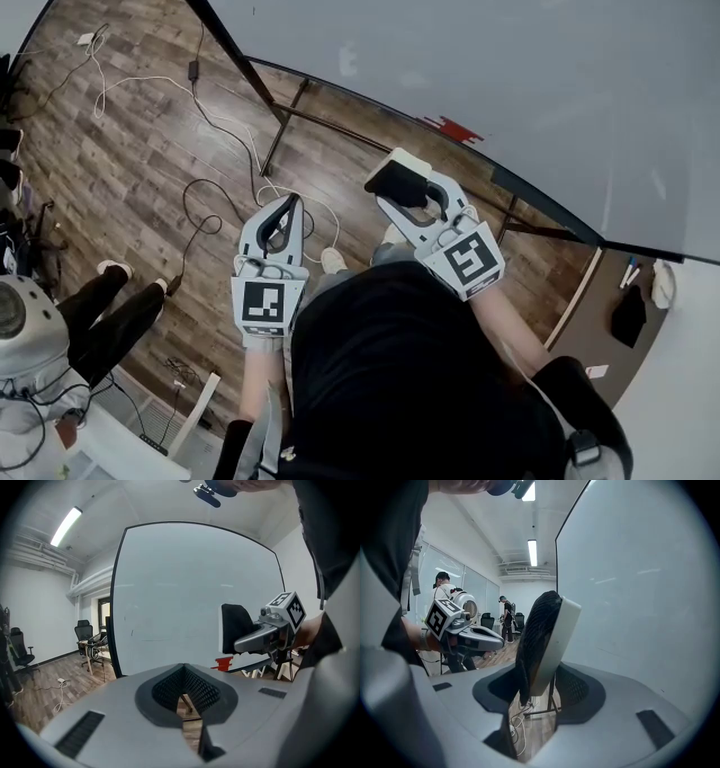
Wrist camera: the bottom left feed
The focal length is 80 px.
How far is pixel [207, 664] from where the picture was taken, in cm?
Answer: Approx. 38.7 centimetres
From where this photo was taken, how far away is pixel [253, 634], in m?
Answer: Approx. 0.140 metres
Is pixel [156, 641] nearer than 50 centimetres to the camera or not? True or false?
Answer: True
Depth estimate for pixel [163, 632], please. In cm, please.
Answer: Approx. 36.7 centimetres
